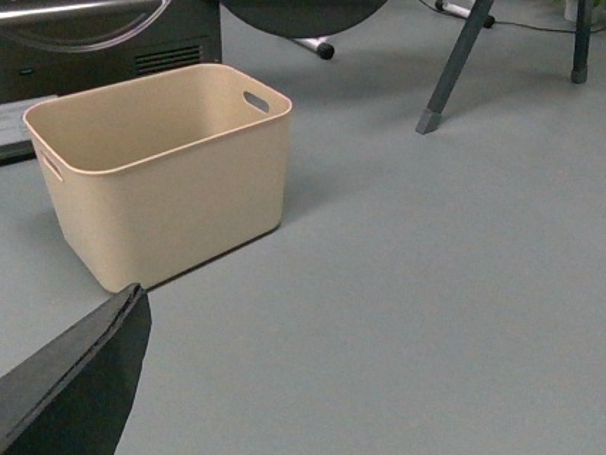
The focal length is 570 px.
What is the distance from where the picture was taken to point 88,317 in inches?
3.51

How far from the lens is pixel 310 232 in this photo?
1.069 meters

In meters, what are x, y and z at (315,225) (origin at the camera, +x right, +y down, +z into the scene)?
(0.024, -0.005, 1.087)

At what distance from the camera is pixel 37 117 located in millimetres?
903

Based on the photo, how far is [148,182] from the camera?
79.9 centimetres

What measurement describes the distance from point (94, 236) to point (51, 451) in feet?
2.627

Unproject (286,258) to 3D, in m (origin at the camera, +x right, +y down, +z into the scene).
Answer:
(-0.028, 0.053, 1.001)

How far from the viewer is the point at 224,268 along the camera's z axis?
0.972 metres

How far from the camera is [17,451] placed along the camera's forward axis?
67 millimetres

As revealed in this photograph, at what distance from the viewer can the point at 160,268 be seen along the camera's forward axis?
898 millimetres

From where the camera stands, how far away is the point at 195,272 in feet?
3.145

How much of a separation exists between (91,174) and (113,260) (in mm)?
152

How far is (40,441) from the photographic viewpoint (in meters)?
0.071

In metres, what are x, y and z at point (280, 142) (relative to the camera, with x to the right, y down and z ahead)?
(-0.035, -0.139, 0.925)
